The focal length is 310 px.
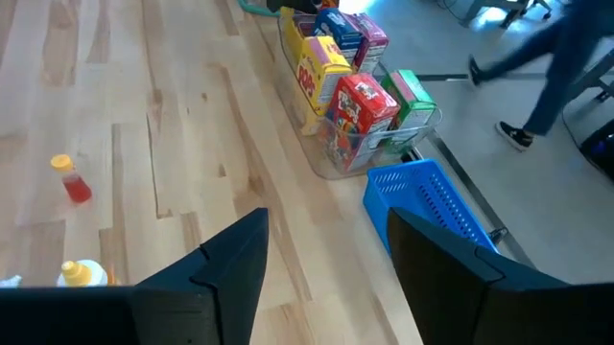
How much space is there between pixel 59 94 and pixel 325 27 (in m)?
0.386

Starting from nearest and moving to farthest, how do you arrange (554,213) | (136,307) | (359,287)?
(136,307) → (359,287) → (554,213)

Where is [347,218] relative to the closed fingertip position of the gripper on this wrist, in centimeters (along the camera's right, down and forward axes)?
(4.6, 4.4, 30.5)

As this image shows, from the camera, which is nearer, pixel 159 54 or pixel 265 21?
pixel 159 54

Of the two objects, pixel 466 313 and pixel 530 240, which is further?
pixel 530 240

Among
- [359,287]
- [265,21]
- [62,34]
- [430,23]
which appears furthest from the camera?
[430,23]

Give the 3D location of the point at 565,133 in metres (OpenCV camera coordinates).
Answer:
(1.941, -0.276, 2.308)

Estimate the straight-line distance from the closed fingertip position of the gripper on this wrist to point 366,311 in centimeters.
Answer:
28.0

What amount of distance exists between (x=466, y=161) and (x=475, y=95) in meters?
0.764

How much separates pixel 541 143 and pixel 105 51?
2586 mm

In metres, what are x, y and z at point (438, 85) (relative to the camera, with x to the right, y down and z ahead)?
(0.984, -0.626, 2.296)

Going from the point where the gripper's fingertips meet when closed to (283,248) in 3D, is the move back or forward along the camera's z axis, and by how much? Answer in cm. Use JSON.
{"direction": "forward", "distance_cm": 25.9}

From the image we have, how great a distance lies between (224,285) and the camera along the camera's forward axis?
6.4 centimetres

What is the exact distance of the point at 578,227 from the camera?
1.760 meters

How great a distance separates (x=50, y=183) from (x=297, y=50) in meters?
0.422

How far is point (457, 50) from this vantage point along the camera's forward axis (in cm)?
270.0

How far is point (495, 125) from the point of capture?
2173 mm

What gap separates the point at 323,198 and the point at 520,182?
1.930 metres

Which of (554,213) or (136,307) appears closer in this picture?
(136,307)

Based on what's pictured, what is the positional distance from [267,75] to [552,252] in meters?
1.808

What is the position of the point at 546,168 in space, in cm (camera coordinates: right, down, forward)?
(156.9, -1.6, 201.6)

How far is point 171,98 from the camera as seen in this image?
0.467m

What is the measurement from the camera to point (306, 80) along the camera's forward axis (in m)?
0.434

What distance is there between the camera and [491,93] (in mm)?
2405

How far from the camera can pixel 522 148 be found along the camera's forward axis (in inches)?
81.91

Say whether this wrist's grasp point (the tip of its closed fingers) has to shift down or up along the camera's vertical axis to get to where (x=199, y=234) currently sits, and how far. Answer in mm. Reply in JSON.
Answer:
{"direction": "down", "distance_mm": 54}

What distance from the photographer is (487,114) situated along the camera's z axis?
222.4cm
